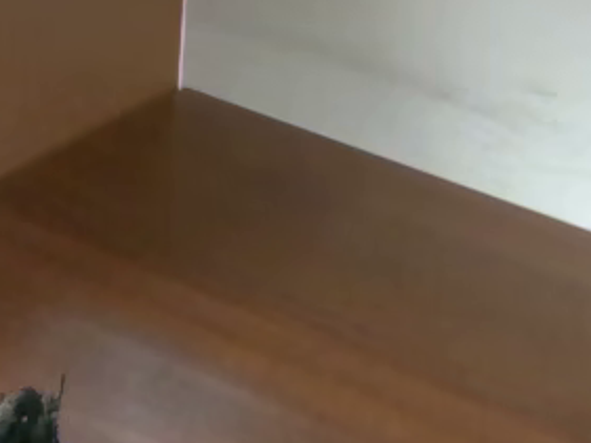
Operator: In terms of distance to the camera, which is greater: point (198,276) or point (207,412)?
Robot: point (198,276)
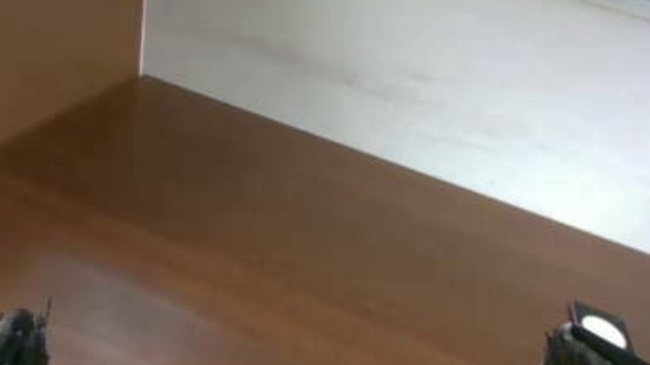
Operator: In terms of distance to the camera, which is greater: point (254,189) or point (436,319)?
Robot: point (254,189)
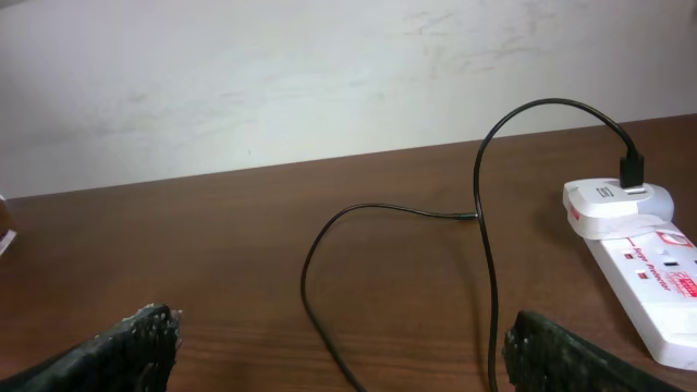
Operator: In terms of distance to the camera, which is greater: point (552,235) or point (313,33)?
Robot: point (313,33)
